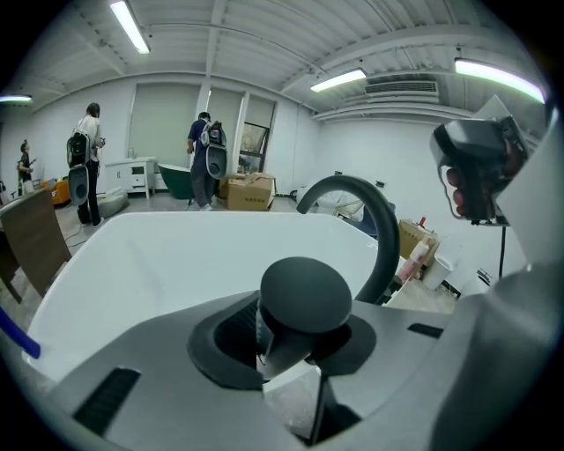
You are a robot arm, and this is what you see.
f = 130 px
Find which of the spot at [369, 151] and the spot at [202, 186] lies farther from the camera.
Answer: The spot at [369, 151].
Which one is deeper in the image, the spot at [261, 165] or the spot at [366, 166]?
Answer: The spot at [261, 165].
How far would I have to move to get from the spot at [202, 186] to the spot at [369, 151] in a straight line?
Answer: 3.42 m.
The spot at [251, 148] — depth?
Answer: 3.19 m.
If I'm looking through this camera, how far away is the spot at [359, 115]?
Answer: 2.28 m.
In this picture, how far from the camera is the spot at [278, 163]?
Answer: 3.49 m.
